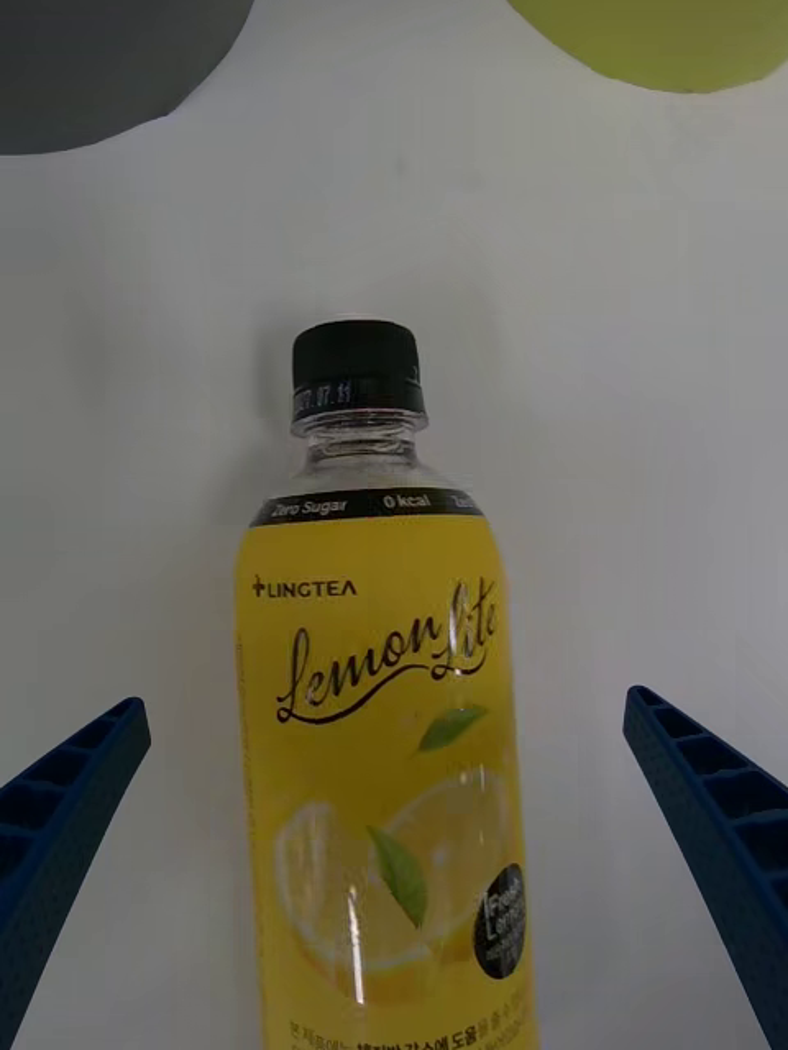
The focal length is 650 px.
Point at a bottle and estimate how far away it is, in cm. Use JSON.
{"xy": [373, 650], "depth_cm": 12.2}
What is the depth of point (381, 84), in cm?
19.3
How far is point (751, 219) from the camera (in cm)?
21.9
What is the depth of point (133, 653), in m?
0.17
